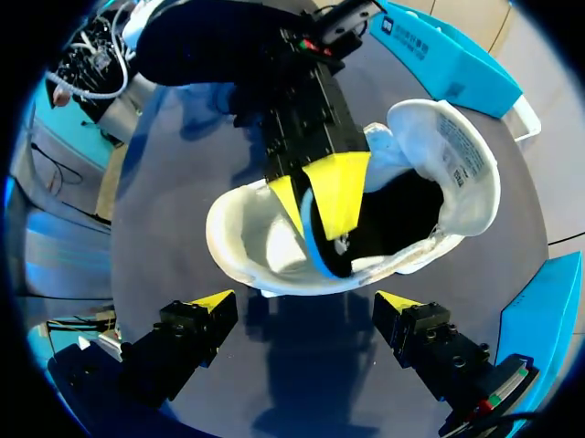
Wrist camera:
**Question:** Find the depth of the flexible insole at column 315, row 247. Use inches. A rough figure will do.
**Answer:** 4 in

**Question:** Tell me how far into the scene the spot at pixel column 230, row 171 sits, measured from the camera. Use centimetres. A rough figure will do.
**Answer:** 23 cm

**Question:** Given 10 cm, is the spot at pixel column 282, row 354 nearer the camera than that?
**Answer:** no

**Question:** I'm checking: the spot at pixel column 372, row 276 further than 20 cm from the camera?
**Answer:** no

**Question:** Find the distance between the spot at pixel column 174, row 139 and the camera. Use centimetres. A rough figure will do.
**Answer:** 25 cm

